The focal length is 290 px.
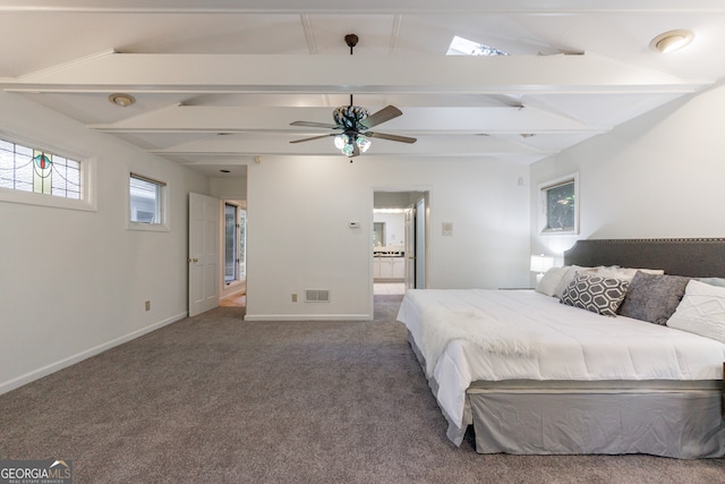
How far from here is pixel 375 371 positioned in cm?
274

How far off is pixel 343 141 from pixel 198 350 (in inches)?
111

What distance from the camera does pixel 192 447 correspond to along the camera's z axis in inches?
68.0

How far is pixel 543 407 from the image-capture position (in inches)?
66.1

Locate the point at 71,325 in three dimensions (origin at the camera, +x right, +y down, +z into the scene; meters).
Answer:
(-2.97, 0.86, 2.92)

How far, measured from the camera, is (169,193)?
4402 mm

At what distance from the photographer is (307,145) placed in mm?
3941

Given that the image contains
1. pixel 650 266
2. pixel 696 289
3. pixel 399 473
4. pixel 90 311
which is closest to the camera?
pixel 399 473

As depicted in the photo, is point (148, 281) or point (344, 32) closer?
point (344, 32)

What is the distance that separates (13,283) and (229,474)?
2.60m

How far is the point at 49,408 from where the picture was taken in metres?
2.12

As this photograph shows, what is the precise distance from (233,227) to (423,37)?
576cm

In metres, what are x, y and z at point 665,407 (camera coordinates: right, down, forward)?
(1.77, 0.97, 1.67)

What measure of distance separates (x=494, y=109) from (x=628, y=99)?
1.15 metres

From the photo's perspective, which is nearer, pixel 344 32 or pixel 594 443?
pixel 594 443

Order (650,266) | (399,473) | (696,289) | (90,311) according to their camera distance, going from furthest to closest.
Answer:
(90,311) → (650,266) → (696,289) → (399,473)

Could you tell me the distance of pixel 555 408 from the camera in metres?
1.68

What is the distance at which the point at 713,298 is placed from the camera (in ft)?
5.87

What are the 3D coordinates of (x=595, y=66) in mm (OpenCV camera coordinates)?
(1824, -1376, 2240)

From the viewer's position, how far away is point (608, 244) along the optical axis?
121 inches

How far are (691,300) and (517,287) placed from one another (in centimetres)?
278

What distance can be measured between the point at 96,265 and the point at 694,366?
5.15 m
